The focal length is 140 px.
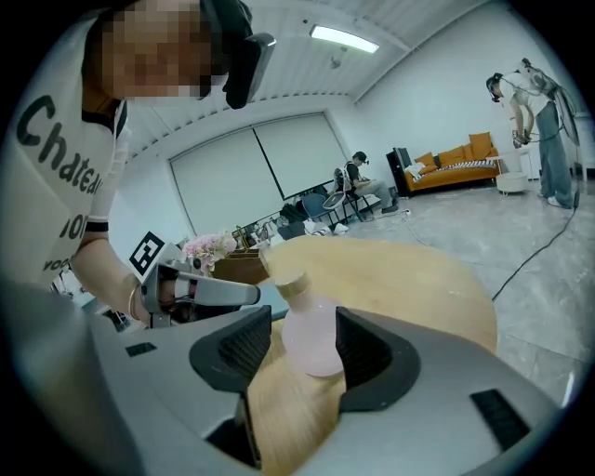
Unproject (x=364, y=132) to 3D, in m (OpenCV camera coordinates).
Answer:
(1.609, -2.609, 2.859)

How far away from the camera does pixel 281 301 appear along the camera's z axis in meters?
0.268

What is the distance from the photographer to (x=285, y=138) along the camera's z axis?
2.578 meters

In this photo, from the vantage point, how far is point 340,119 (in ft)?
8.769

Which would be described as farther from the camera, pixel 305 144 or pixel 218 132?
pixel 305 144

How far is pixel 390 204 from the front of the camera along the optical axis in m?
2.137

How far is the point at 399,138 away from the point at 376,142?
2.128ft

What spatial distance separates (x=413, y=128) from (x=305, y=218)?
3.062m

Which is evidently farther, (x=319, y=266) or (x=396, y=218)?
(x=396, y=218)

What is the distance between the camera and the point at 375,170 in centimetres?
294.9

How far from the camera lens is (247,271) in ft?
1.327

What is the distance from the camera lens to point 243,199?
2429 mm

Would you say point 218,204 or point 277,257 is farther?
point 218,204

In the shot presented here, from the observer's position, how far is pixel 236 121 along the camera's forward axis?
205.2 centimetres

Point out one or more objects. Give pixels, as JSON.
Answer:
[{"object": "container", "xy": [311, 330]}]

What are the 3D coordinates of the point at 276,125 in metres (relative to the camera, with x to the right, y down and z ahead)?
(-0.512, -2.347, 2.503)

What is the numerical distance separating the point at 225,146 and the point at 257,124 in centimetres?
81.3

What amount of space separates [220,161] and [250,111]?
115.8cm
